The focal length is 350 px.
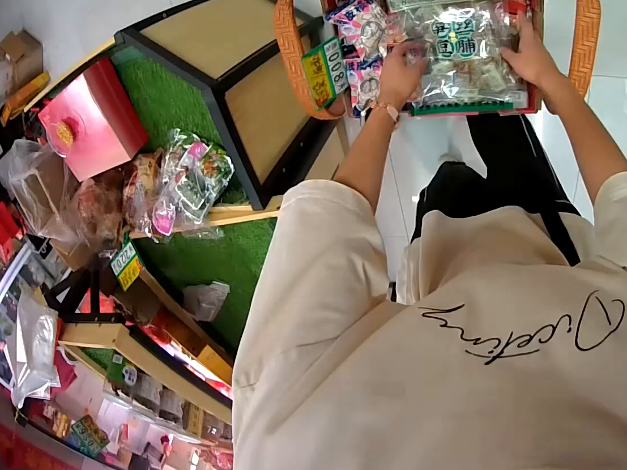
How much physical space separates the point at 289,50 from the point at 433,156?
0.896m

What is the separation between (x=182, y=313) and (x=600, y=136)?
1.350 metres

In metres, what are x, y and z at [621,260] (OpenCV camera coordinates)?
(0.268, 0.029, 0.218)

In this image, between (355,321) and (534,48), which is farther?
(534,48)

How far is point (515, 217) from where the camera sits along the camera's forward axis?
51.0 centimetres

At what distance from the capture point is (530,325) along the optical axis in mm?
223

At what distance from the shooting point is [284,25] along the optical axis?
19.91 inches

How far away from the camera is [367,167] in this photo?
43.1cm

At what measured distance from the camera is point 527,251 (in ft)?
1.490

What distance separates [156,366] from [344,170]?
725 millimetres

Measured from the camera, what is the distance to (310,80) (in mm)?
579

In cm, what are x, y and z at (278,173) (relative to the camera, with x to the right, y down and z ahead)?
(-9.4, -15.6, 89.4)

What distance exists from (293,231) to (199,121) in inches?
24.02

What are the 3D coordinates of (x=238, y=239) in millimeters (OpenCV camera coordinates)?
(-214, 14, 965)

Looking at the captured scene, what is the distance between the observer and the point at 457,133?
1189 mm

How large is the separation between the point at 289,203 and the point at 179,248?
773 millimetres

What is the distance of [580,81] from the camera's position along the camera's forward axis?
1.318 ft

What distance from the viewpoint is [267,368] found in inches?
10.38

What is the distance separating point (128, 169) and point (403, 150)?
1.024m
